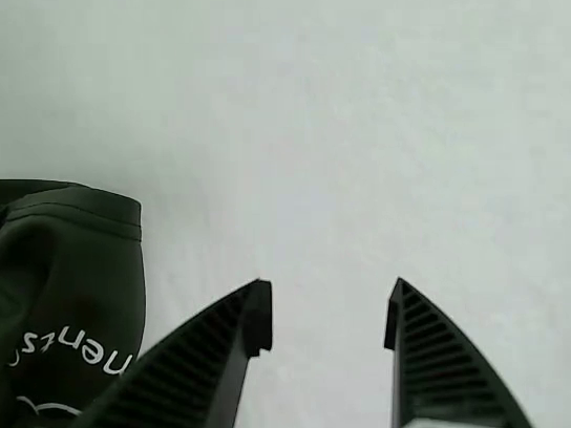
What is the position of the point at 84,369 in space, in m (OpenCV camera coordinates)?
(-0.099, 0.077, 0.234)

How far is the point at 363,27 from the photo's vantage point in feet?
0.73

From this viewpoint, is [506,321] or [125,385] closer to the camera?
[125,385]

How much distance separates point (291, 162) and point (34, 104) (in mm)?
135

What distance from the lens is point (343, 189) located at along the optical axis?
229 millimetres

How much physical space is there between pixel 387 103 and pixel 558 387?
157 millimetres

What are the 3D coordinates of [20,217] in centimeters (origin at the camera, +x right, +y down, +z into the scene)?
(-12.0, 0.2, 21.8)

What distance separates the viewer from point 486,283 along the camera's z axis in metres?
0.22

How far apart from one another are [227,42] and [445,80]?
105 mm

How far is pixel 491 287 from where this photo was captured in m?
0.22

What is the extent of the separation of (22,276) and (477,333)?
21.4 cm

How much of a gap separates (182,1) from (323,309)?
16.5cm

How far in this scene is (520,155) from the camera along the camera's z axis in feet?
0.71

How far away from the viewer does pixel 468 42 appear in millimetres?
218

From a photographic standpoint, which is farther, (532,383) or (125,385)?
(532,383)

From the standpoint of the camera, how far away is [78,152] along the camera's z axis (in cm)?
24.5

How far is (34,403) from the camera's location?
0.24m

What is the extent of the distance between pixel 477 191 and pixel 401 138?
43 mm

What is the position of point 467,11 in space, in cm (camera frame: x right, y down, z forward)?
(8.2, -9.2, 21.7)

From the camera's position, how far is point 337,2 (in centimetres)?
22.4
